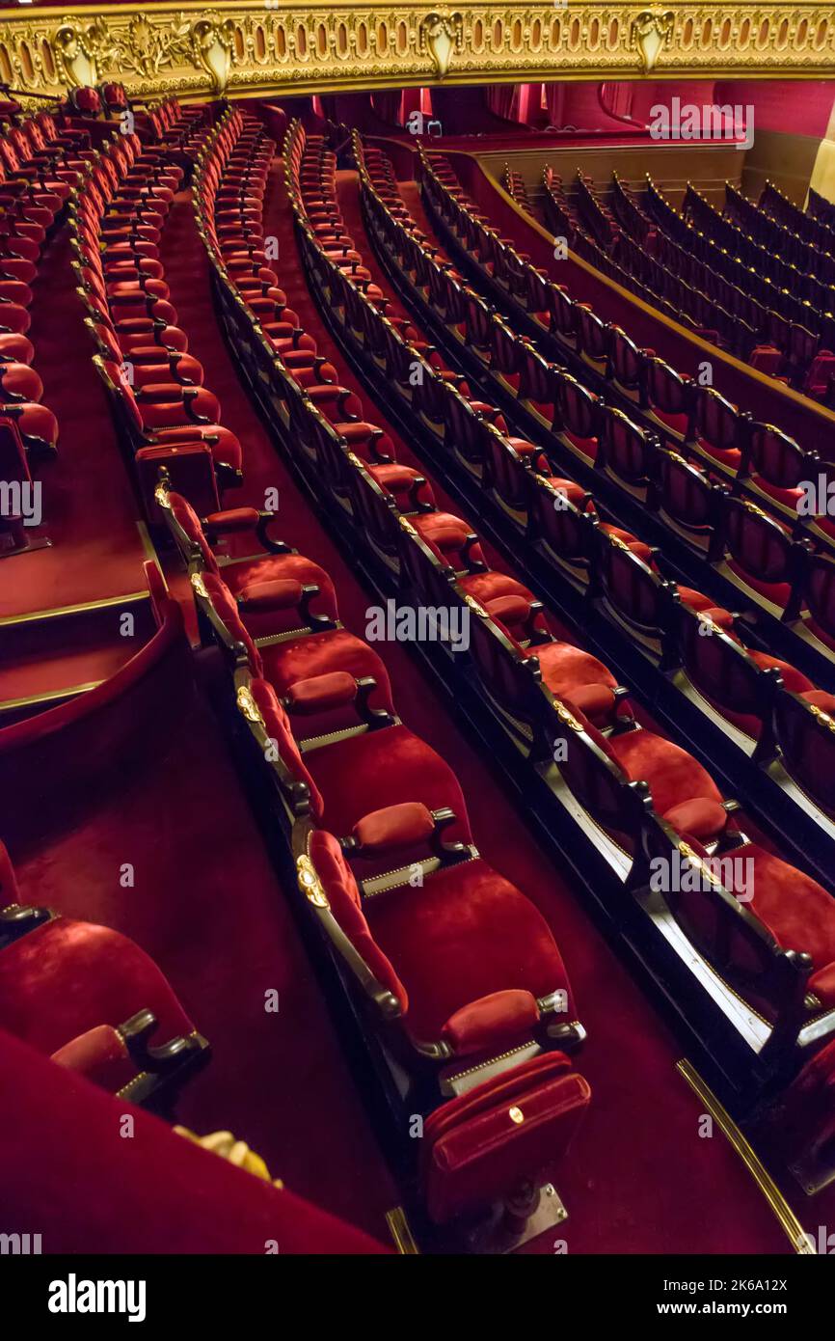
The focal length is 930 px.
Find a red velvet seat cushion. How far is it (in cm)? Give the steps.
Location: (464, 944)
Opposite edges: (373, 934), (560, 958)
Apparent size = sqrt((560 - 373)**2 + (958 - 934)**2) = 189 px
Actual size ~ 46.8 cm
Distance from the camera = focal length * actual size / apparent size = 930 * 46.8 / 189 = 230.3 cm
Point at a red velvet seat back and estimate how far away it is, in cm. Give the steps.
Location: (351, 911)
Opposite edges: (312, 833), (404, 1014)
Apparent size = sqrt((404 - 312)**2 + (1014 - 833)**2) = 203 px
Actual size ~ 42.3 cm
Distance from the camera = focal length * actual size / apparent size = 930 * 42.3 / 203 = 193.8 cm
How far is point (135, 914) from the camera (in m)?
2.580
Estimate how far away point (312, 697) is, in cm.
271.4
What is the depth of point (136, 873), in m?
2.695
